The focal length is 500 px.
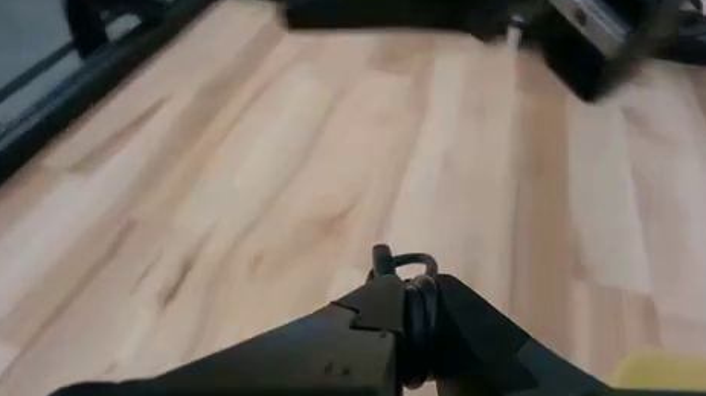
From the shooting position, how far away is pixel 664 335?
251 mm

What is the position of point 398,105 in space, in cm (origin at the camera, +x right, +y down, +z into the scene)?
(3.7, -7.4, 40.0)

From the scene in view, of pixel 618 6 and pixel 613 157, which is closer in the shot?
pixel 618 6

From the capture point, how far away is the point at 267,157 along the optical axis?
13.78 inches

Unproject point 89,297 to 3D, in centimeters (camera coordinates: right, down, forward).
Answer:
(-14.0, 5.3, 26.3)

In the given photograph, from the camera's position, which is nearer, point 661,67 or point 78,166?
point 78,166

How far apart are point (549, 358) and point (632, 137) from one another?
0.368 metres

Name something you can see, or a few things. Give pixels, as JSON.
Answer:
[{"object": "thin dark cable", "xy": [404, 262]}]

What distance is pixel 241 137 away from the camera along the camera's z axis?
0.365m

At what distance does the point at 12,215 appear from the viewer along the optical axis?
0.305 meters

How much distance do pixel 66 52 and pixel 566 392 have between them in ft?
8.208

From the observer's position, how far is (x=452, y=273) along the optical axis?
11.00 inches

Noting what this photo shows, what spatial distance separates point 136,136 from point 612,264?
0.331 meters

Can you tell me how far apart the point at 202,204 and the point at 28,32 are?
2.486 m

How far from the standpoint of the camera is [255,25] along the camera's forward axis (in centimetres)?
49.5

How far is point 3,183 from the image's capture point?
32.5cm

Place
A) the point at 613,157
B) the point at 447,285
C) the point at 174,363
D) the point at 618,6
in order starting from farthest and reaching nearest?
the point at 613,157
the point at 174,363
the point at 618,6
the point at 447,285

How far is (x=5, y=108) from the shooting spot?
72.33 inches
